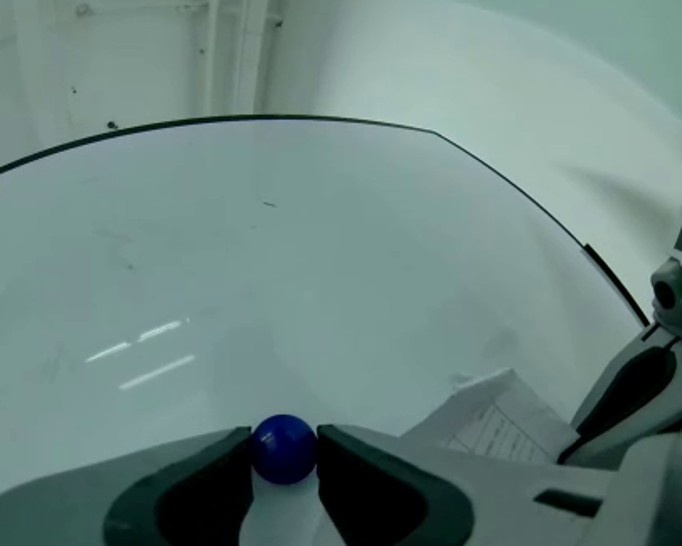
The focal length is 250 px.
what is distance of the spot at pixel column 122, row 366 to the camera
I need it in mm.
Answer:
~89mm.
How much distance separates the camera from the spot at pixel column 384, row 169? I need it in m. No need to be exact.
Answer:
~0.38m.
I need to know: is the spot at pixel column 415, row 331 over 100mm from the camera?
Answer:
Yes.
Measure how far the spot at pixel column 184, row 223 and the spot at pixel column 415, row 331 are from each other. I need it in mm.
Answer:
~188mm.
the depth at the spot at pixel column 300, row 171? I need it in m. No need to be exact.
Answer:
~0.29m.
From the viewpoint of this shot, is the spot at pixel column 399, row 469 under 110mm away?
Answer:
Yes.
